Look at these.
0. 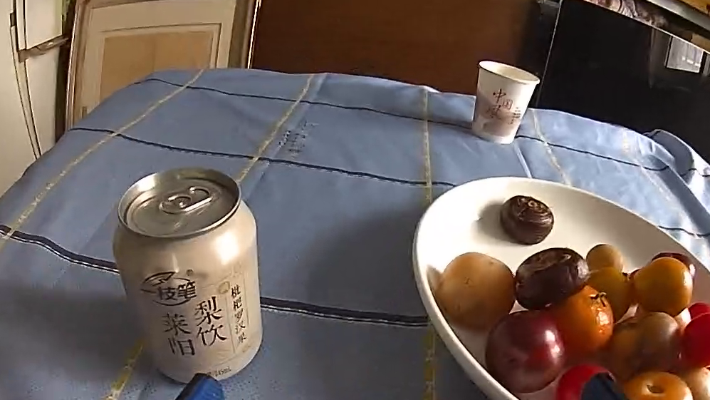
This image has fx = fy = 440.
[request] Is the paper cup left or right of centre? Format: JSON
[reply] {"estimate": "right"}
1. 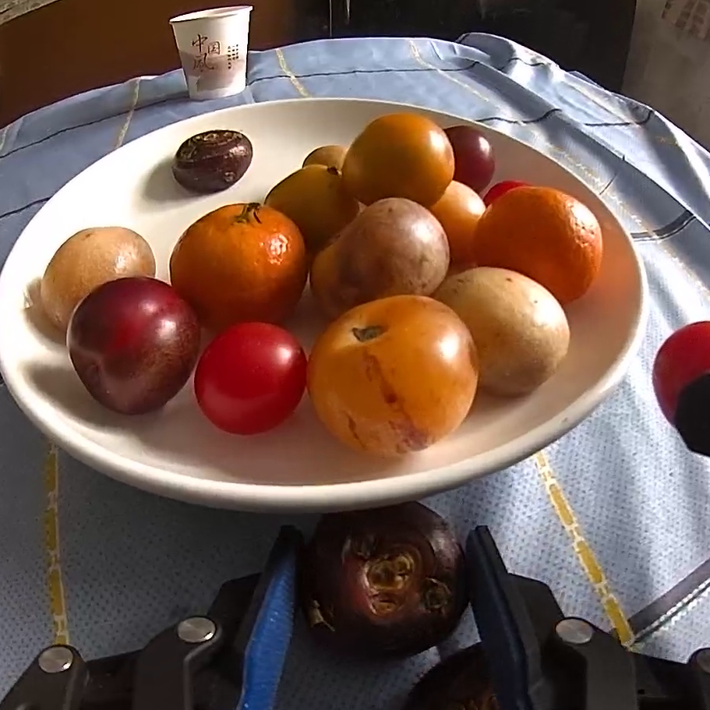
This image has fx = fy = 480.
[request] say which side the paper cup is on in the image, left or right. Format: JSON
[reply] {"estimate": "left"}
